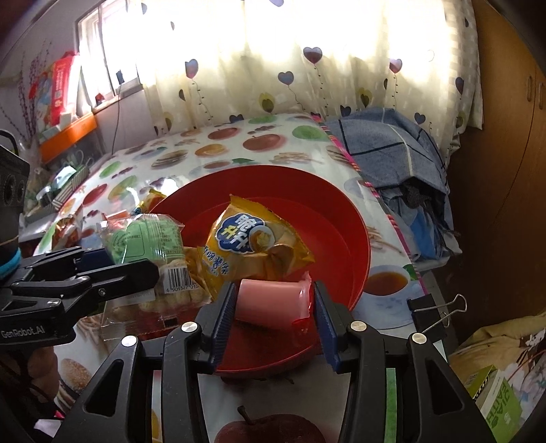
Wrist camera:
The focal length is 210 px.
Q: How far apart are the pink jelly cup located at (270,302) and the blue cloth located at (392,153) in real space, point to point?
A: Around 533mm, point to point.
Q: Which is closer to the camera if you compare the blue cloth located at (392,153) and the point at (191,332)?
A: The point at (191,332) is nearer.
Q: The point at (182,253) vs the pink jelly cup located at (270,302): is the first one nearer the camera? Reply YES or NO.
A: NO
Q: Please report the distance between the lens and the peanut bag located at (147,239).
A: It's about 122mm away.
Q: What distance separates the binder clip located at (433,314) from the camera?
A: Close to 144mm.
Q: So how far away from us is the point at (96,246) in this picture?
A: Somewhere near 251mm.
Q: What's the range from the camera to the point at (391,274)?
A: 185mm or so.
